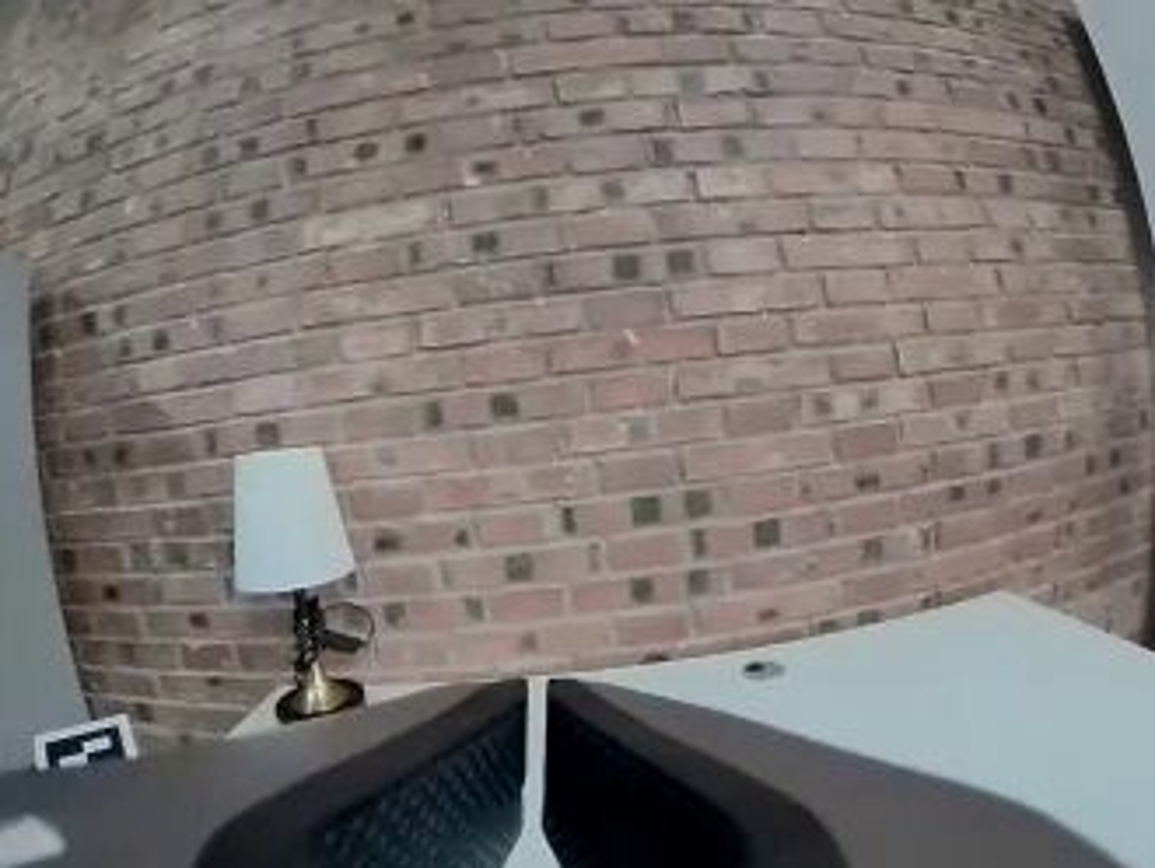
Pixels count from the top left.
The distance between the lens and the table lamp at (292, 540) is 60.9 cm.
